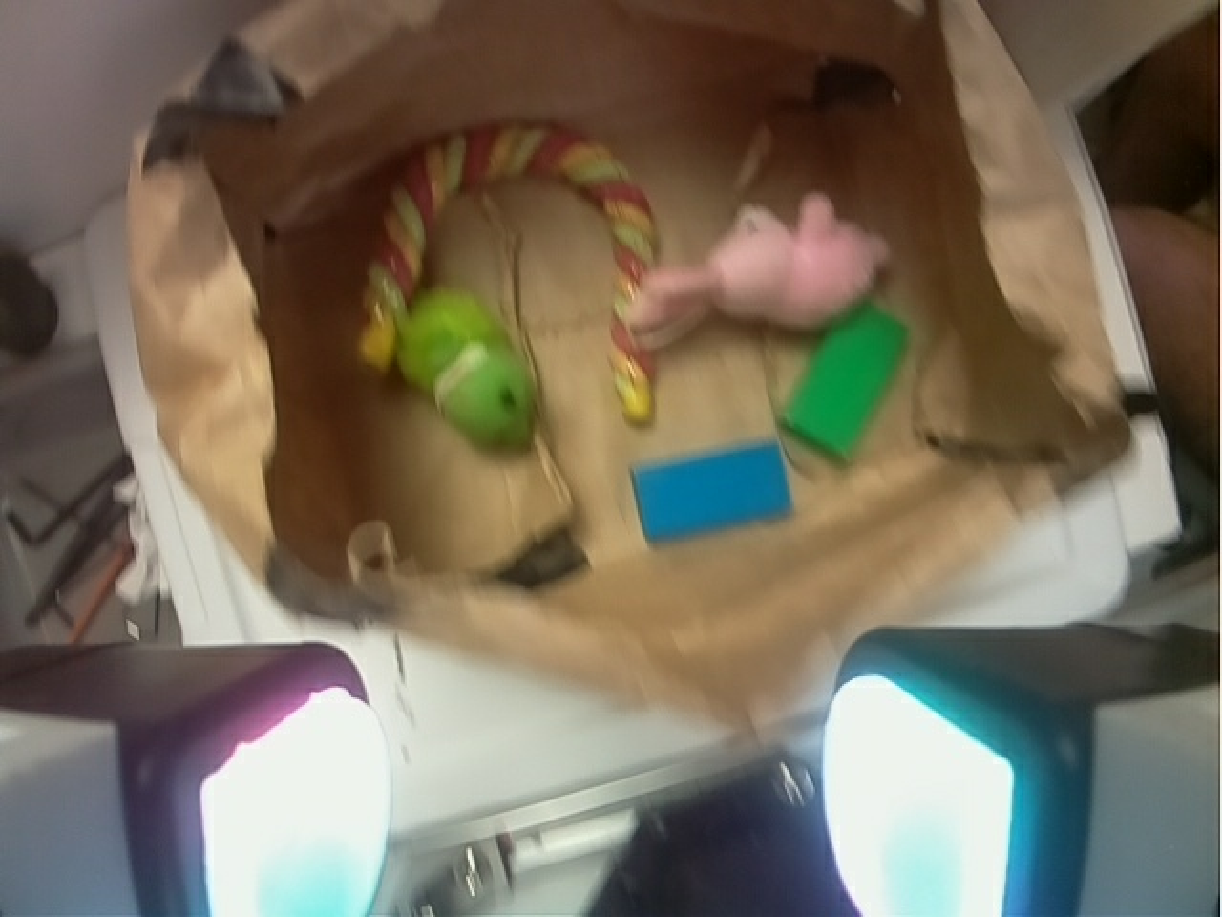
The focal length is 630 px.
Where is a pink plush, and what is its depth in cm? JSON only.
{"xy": [778, 276], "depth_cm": 23.9}
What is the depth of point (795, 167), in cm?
26.6
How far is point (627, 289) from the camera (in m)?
0.268
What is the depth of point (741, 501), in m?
0.268
